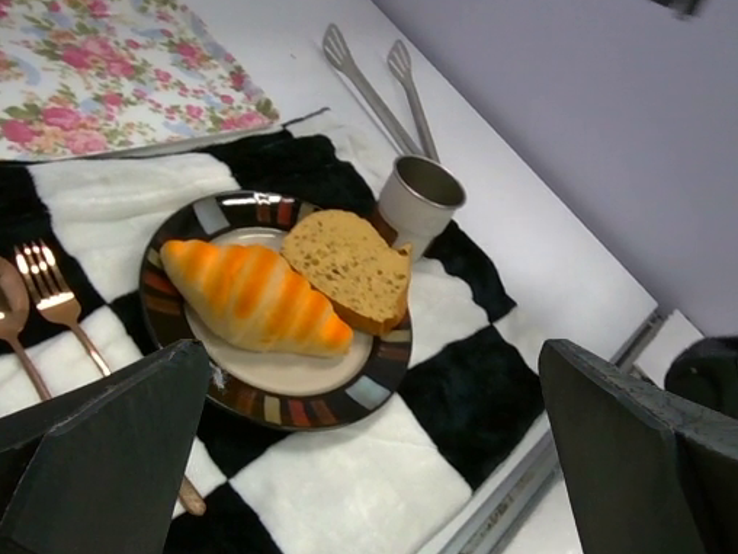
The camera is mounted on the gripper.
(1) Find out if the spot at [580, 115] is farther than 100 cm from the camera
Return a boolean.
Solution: False
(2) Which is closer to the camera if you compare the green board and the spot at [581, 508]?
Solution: There isn't a green board in this view.
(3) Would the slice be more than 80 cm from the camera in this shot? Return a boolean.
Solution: False
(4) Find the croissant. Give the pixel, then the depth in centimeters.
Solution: [256, 295], 40.0 cm
